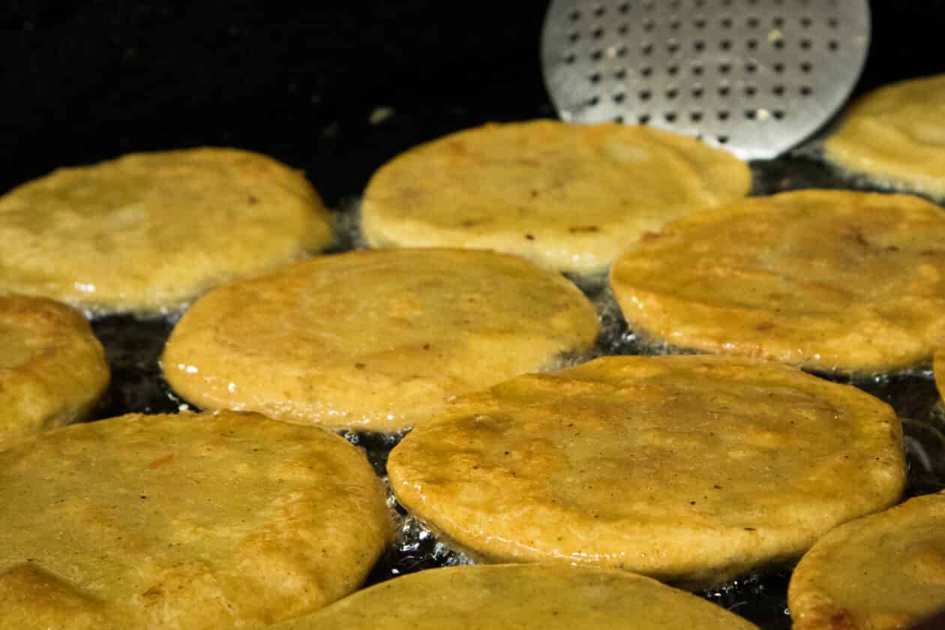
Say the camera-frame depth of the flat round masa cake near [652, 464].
44.5 cm
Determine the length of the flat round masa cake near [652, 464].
11.3 cm
